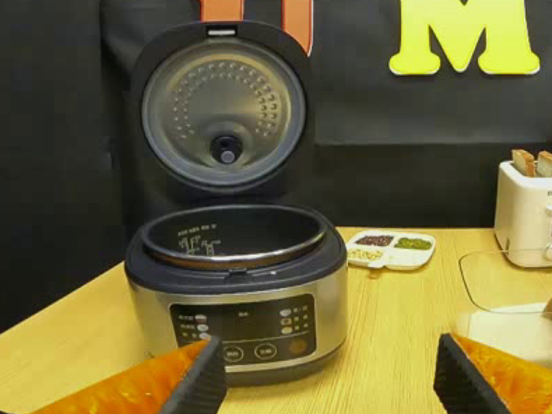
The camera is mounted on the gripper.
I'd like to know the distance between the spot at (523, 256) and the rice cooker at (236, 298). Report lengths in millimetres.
Approx. 491 millimeters
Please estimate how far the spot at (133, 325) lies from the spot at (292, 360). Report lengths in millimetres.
Approx. 247 millimeters
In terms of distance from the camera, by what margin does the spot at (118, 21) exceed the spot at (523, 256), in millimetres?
Approx. 392 millimeters
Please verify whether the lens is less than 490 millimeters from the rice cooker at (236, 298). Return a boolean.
True
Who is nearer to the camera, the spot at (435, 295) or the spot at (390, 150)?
The spot at (435, 295)
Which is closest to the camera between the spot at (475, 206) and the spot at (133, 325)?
The spot at (133, 325)
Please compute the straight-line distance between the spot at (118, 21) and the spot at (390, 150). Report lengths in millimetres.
Approx. 792 millimeters
